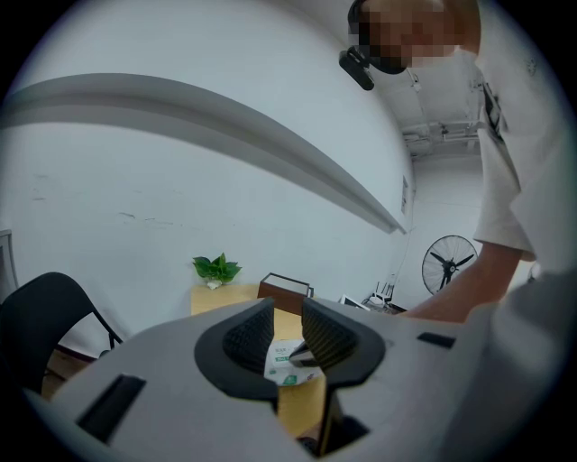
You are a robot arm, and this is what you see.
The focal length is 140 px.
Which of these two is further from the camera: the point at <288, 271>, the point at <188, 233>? point at <288, 271>
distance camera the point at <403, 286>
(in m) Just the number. 2.094
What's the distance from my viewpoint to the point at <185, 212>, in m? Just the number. 0.486
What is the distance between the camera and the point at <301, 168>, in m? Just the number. 0.777
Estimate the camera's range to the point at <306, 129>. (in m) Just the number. 0.569
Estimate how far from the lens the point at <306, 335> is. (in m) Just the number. 0.097
